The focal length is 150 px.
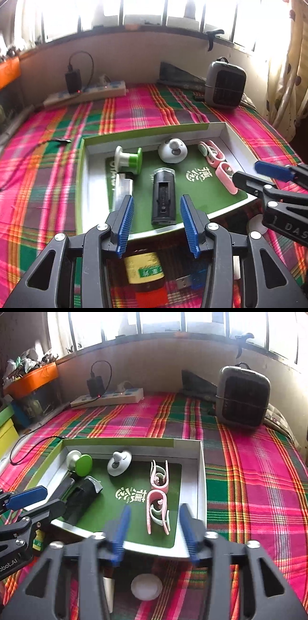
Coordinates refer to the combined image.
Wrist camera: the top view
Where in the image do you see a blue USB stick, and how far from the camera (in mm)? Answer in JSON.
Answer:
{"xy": [187, 282], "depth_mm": 95}

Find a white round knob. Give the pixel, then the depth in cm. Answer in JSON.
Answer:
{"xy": [172, 154], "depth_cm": 20.1}

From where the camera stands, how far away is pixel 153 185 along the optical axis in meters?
0.17

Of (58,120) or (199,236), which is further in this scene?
(58,120)

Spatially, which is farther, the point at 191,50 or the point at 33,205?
the point at 191,50

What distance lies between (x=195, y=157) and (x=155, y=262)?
16.2 centimetres

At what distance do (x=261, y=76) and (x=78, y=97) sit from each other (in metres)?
0.77

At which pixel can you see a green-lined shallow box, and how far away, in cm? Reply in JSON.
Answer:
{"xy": [147, 131], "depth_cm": 21.4}

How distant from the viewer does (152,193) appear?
15.8 cm

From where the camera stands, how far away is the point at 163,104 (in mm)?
358

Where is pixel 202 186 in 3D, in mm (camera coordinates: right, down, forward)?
(65, 43, 185)

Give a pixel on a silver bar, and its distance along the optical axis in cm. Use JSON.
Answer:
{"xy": [122, 189], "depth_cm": 16.4}

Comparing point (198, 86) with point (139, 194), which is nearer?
point (139, 194)

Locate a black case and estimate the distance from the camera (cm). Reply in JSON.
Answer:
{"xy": [163, 196], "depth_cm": 14.9}

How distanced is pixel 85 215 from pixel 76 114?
267mm

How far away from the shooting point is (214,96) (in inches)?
13.38

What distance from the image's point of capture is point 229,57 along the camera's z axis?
432 mm

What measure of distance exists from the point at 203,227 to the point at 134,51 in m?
0.50

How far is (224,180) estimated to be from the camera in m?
0.18

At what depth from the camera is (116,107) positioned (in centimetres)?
33.3

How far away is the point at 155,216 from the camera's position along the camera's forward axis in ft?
0.45

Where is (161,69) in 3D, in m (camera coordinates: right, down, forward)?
(0.023, -0.292, 0.441)

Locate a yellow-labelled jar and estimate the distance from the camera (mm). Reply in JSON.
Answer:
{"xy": [144, 270], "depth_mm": 89}
